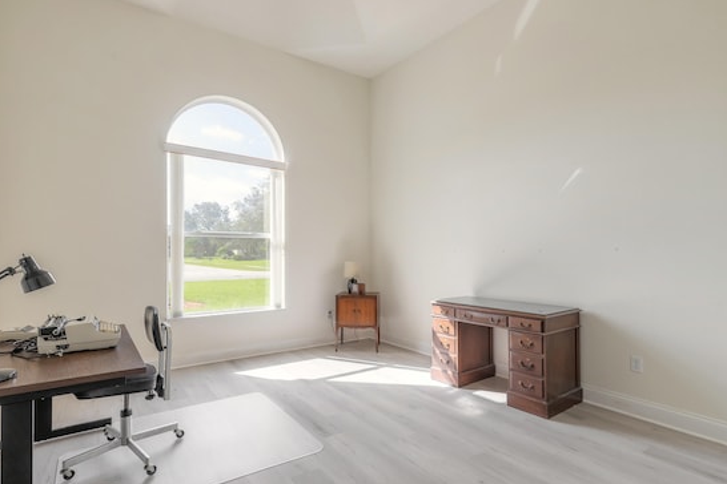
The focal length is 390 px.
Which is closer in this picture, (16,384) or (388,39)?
(16,384)

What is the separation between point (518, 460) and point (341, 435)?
41.8 inches

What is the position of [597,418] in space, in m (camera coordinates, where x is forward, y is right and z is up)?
(2.76, 1.66, -1.26)

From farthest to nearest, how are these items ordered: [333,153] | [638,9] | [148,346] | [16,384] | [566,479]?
[333,153]
[148,346]
[638,9]
[566,479]
[16,384]

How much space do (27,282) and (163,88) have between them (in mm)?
2662

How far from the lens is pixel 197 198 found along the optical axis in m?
4.05

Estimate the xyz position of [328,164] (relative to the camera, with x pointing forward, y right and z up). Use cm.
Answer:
(493, -45, 99)

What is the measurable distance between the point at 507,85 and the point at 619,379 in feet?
8.70

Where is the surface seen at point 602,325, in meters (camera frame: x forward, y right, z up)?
(2.99, 1.82, -0.64)

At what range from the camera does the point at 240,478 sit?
200cm

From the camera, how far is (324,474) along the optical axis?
6.72ft

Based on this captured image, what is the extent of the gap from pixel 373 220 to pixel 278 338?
1973 millimetres

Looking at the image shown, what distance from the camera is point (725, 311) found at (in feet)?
8.00

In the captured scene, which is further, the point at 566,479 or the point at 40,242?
the point at 40,242

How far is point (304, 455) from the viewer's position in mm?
2231

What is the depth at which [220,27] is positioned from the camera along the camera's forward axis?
160 inches

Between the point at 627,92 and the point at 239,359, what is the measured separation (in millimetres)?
4213

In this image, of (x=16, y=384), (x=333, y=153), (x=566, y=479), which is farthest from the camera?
(x=333, y=153)

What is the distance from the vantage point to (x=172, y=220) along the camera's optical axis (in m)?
3.86

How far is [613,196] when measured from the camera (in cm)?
292

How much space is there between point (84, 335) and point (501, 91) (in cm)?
377

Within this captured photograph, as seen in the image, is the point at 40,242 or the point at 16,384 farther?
the point at 40,242

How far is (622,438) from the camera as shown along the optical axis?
247 centimetres
